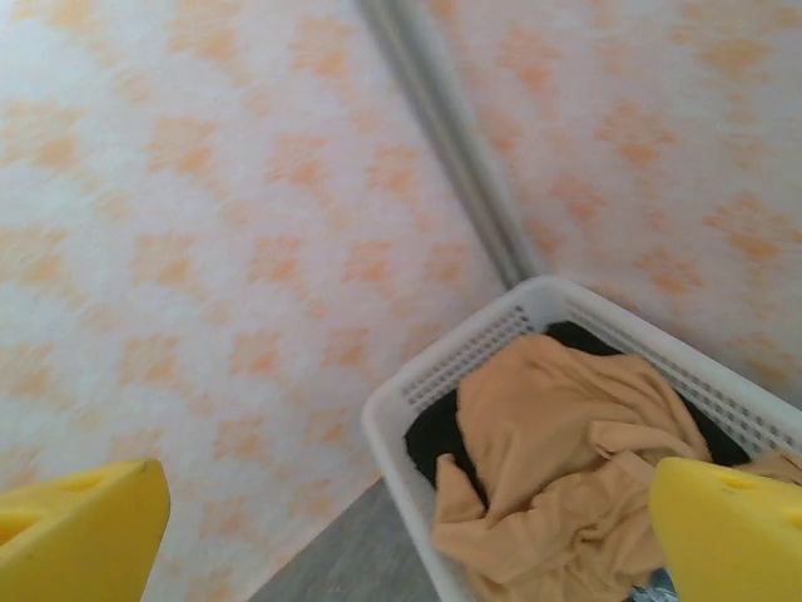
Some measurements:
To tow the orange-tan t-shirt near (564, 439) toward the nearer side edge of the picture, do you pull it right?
yes
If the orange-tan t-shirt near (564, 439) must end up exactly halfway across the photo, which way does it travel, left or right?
left
